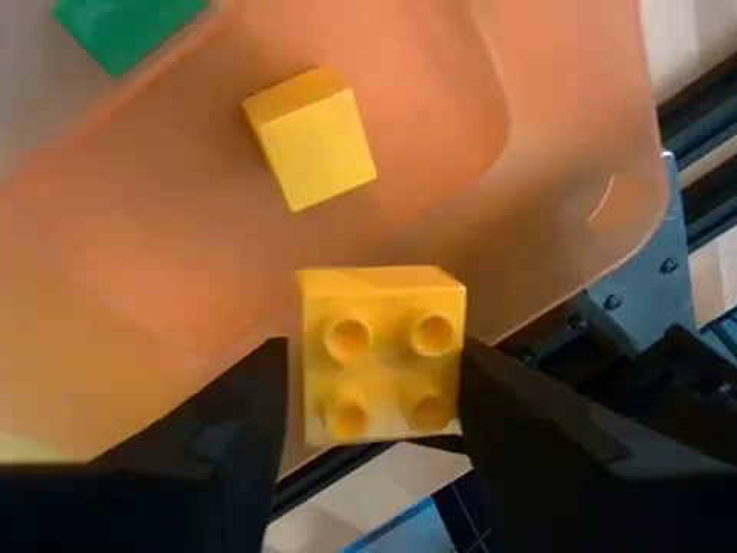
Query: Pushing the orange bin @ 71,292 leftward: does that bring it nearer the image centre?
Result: No.
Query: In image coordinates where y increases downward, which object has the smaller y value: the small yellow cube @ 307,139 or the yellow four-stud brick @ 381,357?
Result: The small yellow cube.
